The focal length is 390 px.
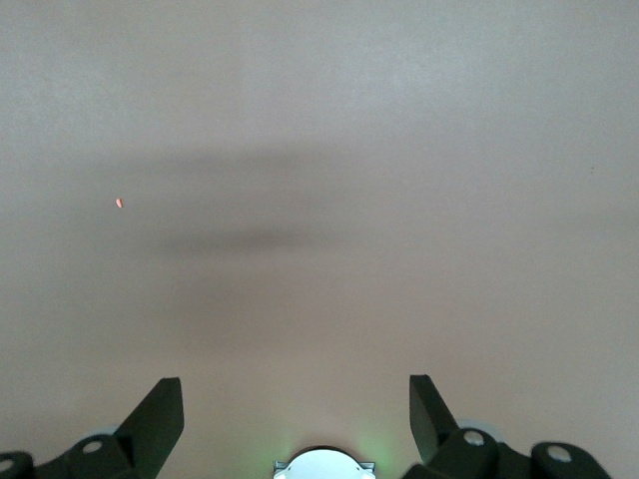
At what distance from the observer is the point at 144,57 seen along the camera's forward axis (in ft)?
1.626

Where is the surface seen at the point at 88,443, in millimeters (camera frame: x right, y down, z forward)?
(-63, 54, 103)

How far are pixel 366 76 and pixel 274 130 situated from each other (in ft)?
0.458

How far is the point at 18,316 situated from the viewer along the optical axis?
2.072 ft

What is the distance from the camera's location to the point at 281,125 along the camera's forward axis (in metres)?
0.517

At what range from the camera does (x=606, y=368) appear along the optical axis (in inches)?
24.61

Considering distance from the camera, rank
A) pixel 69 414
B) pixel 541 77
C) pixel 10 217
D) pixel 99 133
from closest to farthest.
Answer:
pixel 541 77 → pixel 99 133 → pixel 10 217 → pixel 69 414

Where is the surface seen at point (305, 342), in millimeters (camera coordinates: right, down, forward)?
(-28, 166, 629)

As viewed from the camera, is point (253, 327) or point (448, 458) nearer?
point (448, 458)

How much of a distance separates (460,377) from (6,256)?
752mm

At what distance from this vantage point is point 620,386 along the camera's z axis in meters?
0.635

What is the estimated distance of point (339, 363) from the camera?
0.640 metres

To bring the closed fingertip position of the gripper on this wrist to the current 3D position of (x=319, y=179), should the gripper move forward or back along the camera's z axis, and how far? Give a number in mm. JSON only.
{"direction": "forward", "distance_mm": 376}

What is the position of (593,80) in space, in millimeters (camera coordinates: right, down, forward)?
(344, -204, 485)

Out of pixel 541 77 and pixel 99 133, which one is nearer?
pixel 541 77

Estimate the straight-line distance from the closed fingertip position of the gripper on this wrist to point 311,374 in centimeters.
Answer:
51.3

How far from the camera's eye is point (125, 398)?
0.681m

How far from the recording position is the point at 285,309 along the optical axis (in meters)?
0.610

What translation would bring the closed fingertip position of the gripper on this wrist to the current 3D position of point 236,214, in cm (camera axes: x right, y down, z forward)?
(-11.4, -9.9, 39.7)

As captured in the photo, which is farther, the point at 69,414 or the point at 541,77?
the point at 69,414

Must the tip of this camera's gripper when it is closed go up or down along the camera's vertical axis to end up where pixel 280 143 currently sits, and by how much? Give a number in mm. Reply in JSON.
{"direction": "up", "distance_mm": 193}

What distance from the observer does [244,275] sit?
1.947 ft

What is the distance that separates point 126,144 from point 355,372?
496 mm

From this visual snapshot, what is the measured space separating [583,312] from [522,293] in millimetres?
104

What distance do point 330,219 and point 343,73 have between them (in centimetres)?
19.5

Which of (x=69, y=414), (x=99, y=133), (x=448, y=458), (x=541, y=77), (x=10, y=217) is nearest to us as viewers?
(x=448, y=458)

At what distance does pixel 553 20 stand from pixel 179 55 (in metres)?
0.467
